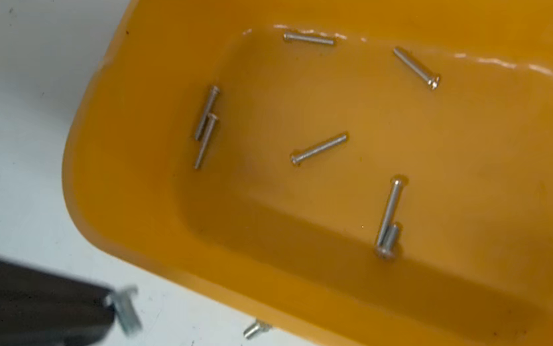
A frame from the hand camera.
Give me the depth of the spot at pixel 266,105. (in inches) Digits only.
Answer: 10
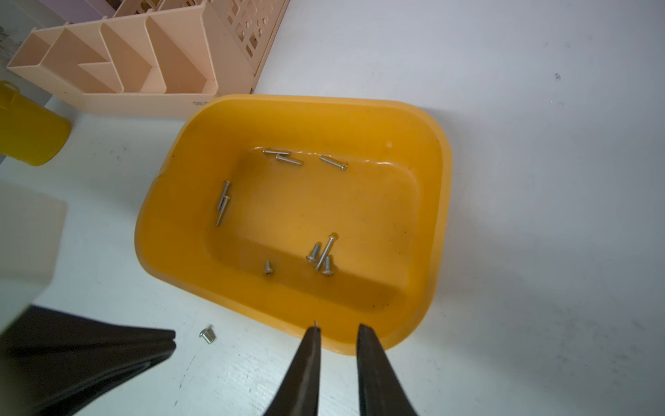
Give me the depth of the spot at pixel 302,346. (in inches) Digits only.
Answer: 3
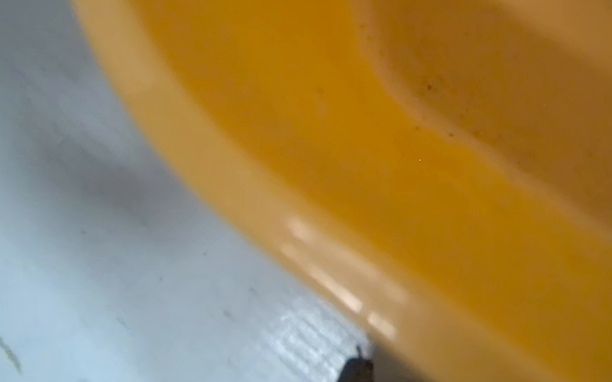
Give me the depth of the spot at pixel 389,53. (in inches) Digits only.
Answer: 4
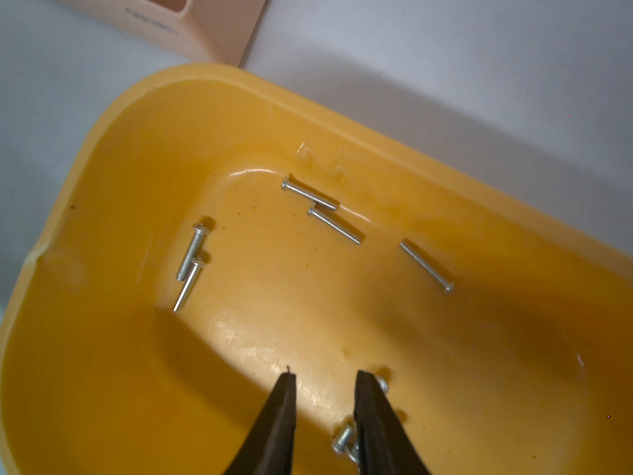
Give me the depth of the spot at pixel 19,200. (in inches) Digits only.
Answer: 7
